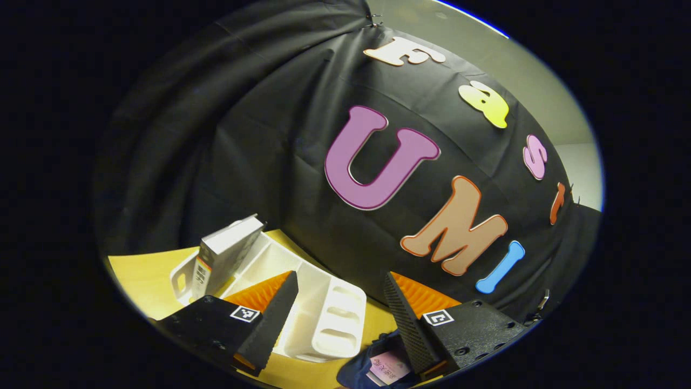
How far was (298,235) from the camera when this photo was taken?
62.5 centimetres

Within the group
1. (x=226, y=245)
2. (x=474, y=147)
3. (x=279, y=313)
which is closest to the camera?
(x=279, y=313)

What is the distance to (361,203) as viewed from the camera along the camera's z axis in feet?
1.63

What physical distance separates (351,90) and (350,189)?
15.07 inches

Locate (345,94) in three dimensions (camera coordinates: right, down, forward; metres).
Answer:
(0.001, -0.387, 0.488)

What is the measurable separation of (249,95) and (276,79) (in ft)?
0.38

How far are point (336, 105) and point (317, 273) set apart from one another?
0.56m

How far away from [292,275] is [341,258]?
0.47 meters

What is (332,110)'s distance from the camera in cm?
50.4

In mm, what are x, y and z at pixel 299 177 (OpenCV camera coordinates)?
(-151, -72, 561)

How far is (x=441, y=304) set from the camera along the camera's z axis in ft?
0.25

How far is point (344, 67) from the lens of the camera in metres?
0.47

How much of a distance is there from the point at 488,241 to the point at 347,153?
0.57 m

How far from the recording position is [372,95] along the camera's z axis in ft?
1.54

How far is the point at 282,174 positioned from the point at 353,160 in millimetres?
260

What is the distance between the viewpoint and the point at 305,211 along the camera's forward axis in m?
0.58

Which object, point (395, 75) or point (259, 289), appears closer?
point (259, 289)

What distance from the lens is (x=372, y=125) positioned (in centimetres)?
47.7

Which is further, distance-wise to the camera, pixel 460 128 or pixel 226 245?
pixel 460 128

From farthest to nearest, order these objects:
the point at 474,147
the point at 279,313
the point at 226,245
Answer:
the point at 474,147 → the point at 226,245 → the point at 279,313

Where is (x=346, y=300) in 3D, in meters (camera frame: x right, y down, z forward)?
(0.003, 0.260, 0.317)

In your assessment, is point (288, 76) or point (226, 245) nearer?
point (226, 245)

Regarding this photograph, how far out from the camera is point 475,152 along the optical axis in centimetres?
41.1
